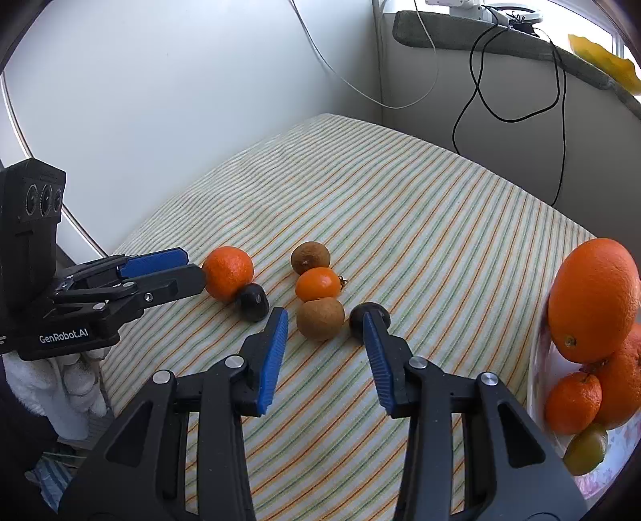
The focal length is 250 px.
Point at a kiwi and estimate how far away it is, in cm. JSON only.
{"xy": [310, 255], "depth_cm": 16.3}
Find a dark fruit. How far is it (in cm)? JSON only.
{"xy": [252, 301], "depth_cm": 14.7}
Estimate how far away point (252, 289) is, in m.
0.150
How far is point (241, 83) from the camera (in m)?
0.269
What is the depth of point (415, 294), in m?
0.153
